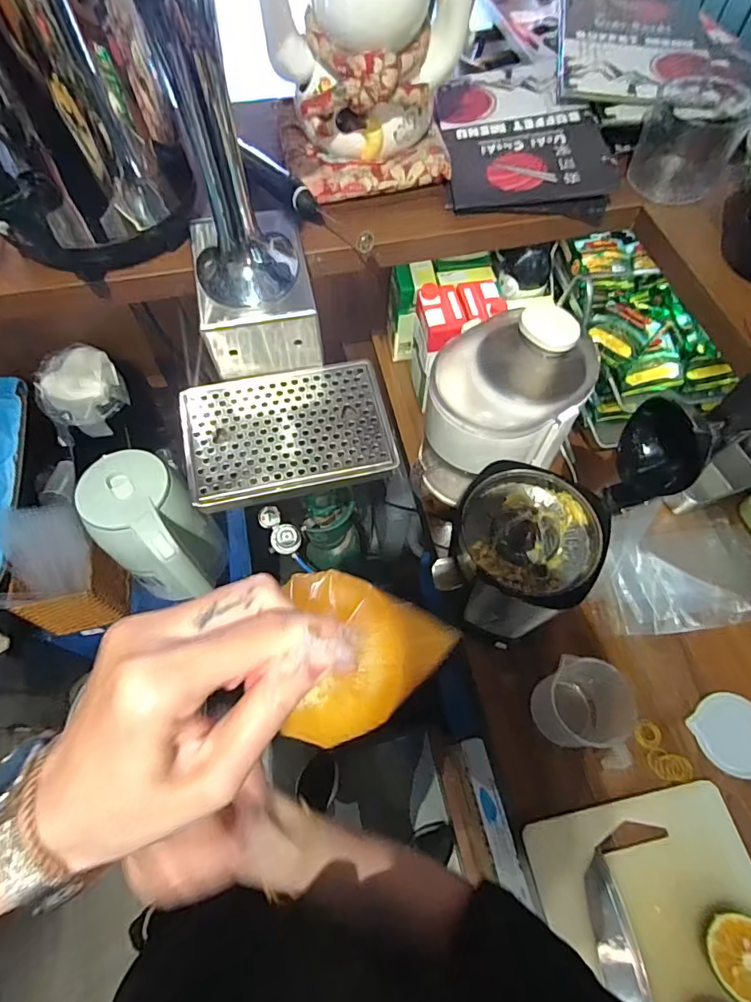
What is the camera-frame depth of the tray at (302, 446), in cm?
59.0
